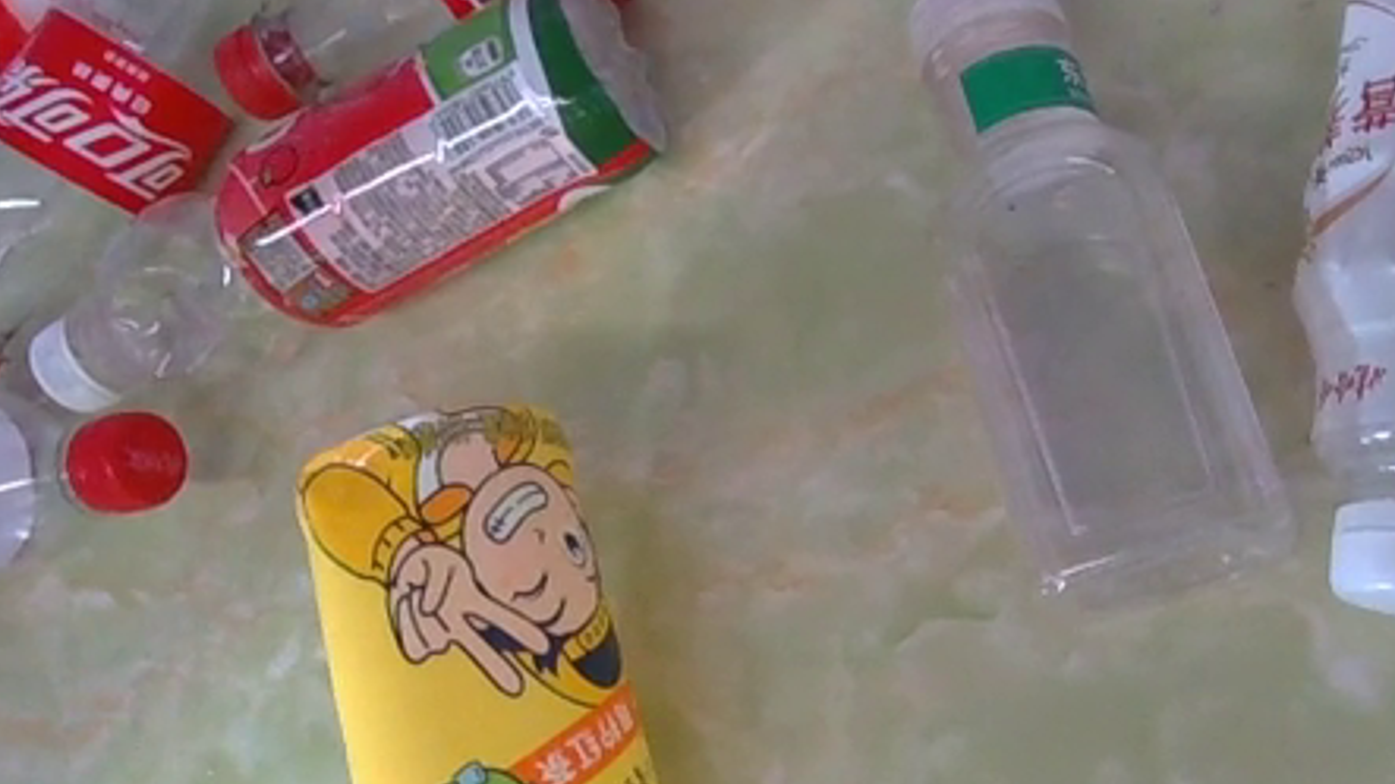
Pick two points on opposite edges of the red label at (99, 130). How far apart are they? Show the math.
Real size ≈ 4.4 cm
Endpoints: (70, 181), (140, 62)
Size in the image = √((140 - 70)² + (181 - 62)²) = 138 px
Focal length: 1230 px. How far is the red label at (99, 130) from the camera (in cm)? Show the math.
Distance from the camera = focal length × real size / size in the image = 1230 × 4.4 / 138 = 39.2 cm
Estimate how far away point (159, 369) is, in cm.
39.3
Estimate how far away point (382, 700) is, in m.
0.272
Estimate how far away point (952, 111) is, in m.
0.308
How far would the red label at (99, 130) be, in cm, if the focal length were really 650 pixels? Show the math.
Distance from the camera = focal length × real size / size in the image = 650 × 4.4 / 138 = 20.7 cm
